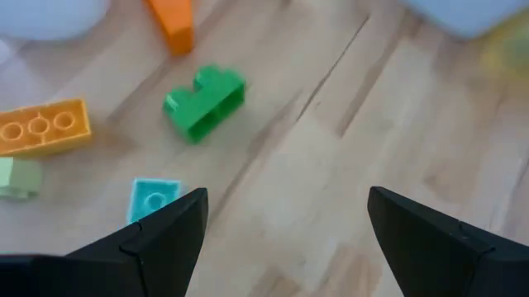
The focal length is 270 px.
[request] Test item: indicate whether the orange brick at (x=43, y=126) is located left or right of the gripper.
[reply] left
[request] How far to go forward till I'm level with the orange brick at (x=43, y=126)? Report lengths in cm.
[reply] 9
